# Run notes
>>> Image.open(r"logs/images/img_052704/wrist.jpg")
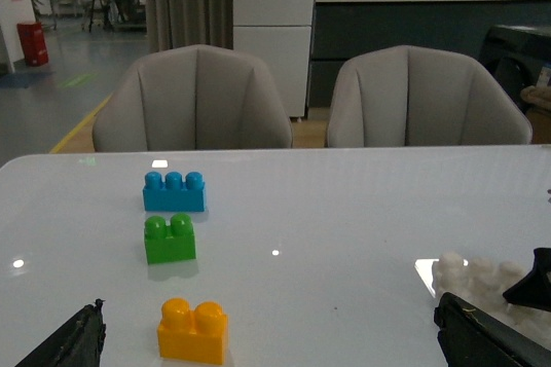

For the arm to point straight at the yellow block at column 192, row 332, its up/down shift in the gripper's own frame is 0.219m down.
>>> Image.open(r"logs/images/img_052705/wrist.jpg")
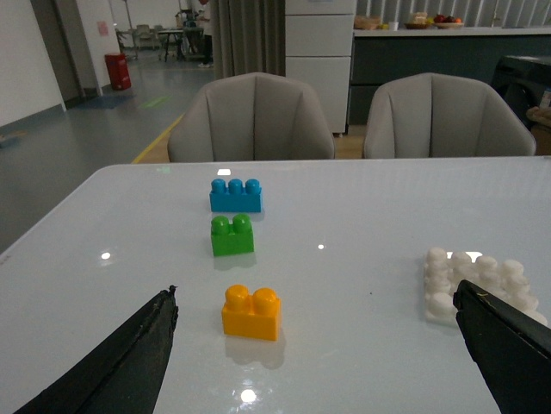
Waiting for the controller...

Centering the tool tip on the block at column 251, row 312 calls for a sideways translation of 0.035m to the left.
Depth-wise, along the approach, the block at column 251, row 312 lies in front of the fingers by 0.198m.
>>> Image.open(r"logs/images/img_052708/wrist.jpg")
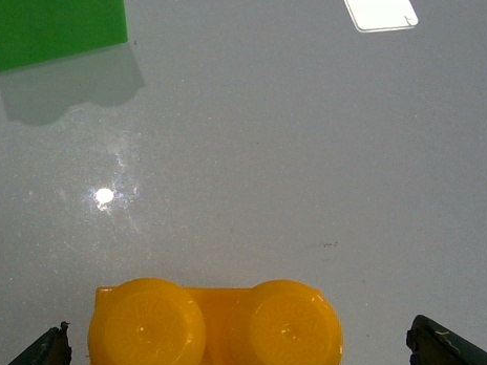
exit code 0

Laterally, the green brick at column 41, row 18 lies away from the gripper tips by 0.069m to the left.
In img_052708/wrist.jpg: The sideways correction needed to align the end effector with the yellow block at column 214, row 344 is 0.003m to the left.
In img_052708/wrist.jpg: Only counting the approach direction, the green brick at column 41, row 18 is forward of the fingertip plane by 0.114m.
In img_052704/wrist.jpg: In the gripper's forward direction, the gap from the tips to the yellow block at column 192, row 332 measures 0.198m.
